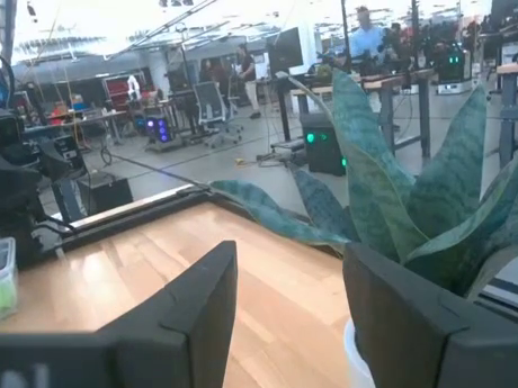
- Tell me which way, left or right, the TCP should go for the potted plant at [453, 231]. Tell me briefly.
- For the potted plant at [453, 231], it's right.
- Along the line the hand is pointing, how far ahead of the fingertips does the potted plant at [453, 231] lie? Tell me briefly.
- 4.7 cm.
